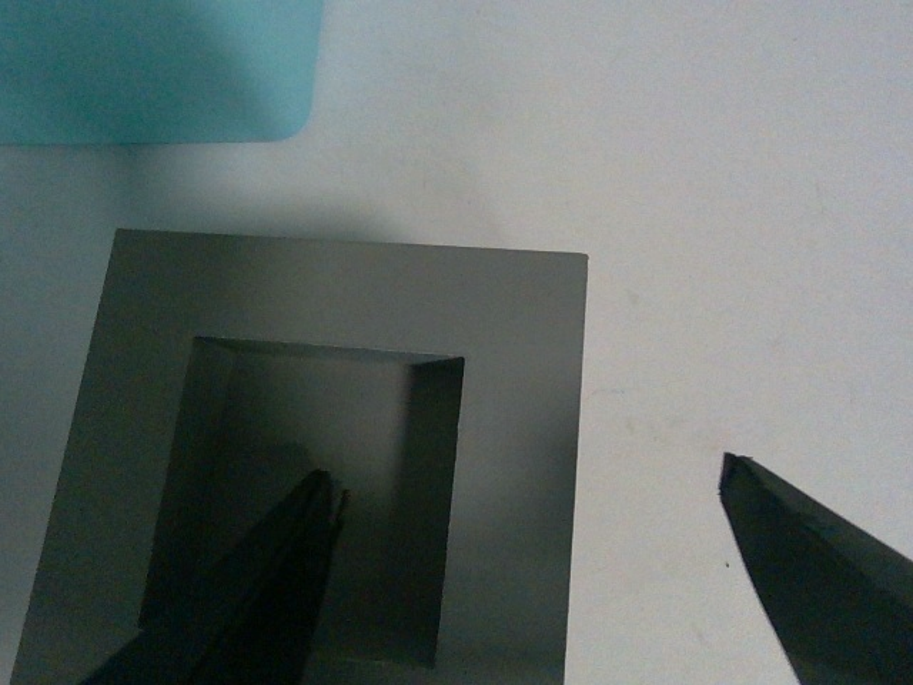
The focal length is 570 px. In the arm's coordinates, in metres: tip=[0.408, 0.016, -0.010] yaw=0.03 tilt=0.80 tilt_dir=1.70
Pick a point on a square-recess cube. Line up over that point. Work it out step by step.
Square-recess cube: pixel (407, 370)
Spot straight below the gripper: (501, 476)
Error right in the picture ≈ -0.017 m
Error up in the picture ≈ 0.021 m
Picture right, in the arm's axes = (cos(yaw), sin(yaw)) = (cos(0.03), sin(0.03)) = (1.000, 0.030)
Picture up, in the arm's axes = (-sin(yaw), cos(yaw)) = (-0.030, 1.000)
Move = error right × picture right + error up × picture up = -0.017 × (1.000, 0.030) + 0.021 × (-0.030, 1.000) = (-0.018, 0.020) m
Target = tip + move = (0.408, 0.016) + (-0.018, 0.020) = (0.390, 0.036) m
Distance to move = √((-0.018)² + 0.020²) = 0.027 m
Lined up already (within 0.02 m)? 0.027 ≥ 0.02, so no
